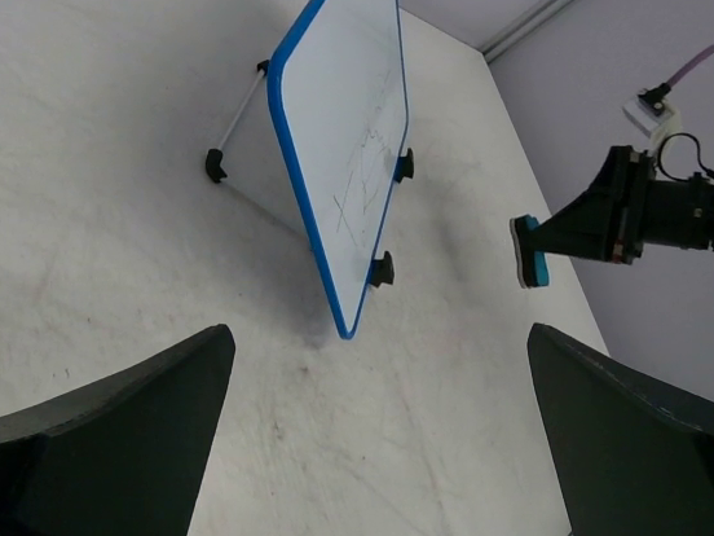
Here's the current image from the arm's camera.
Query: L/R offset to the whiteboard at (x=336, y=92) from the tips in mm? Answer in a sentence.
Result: With respect to the gripper tips, the lateral displacement of the whiteboard is 29 mm to the left.
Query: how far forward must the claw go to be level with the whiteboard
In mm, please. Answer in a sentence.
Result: For the fingertips to be even with the whiteboard, the arm must advance 200 mm.
